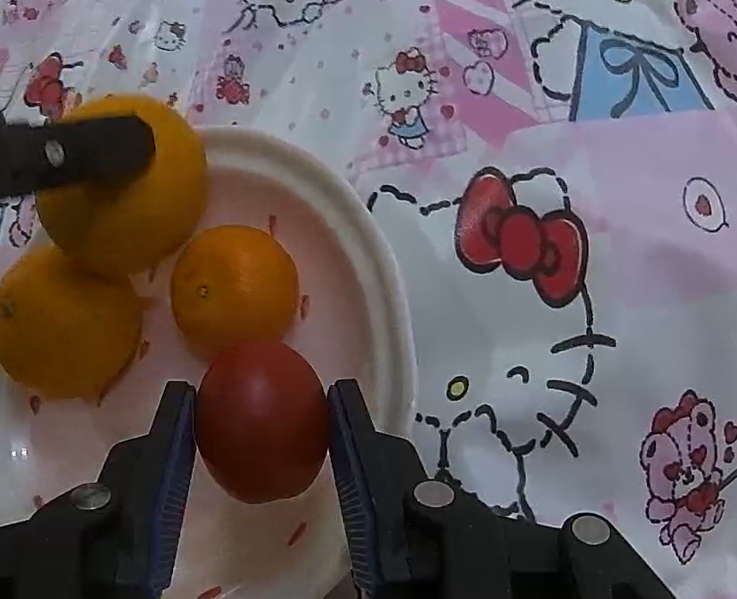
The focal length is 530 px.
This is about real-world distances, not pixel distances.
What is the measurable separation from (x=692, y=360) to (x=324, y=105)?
154 millimetres

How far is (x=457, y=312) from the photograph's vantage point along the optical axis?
0.155 meters

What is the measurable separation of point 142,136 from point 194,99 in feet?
0.245

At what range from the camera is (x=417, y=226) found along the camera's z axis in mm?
166

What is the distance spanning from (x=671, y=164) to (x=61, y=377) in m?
0.216

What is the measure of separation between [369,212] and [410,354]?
0.046m

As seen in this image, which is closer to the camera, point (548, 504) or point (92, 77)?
point (548, 504)

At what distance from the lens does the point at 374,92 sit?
18.4cm

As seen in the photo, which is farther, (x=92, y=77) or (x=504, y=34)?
(x=92, y=77)

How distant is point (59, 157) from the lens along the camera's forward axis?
11.4 centimetres

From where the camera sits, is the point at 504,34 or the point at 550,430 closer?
the point at 550,430

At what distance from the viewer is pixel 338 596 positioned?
0.479 ft

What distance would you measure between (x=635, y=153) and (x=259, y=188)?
0.129 metres

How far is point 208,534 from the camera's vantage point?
6.65 inches

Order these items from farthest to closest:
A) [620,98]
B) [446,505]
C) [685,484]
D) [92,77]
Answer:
1. [92,77]
2. [620,98]
3. [685,484]
4. [446,505]

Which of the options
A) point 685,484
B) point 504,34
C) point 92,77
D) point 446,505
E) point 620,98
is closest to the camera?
point 446,505

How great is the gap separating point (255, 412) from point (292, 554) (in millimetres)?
66

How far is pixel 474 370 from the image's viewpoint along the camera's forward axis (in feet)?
0.486

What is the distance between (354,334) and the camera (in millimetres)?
163

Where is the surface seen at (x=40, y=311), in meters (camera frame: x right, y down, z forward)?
(-0.115, 0.006, 0.162)

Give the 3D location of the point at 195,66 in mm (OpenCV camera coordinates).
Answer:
(-75, -106, 213)

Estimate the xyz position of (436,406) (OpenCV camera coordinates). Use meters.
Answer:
(0.020, 0.031, 0.150)

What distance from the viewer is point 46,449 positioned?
0.641 feet
